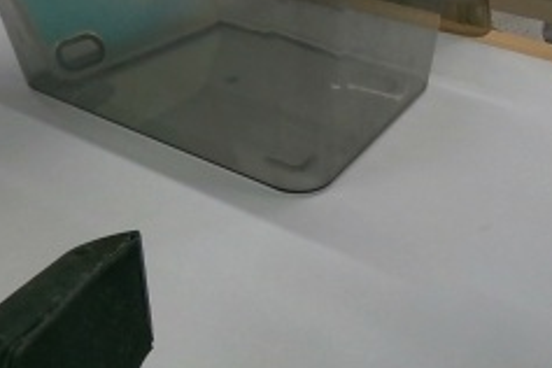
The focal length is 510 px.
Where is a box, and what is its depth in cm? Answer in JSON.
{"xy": [227, 68], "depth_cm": 22.3}
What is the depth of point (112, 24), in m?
0.244
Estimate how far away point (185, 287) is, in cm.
20.3
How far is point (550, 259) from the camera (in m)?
0.225
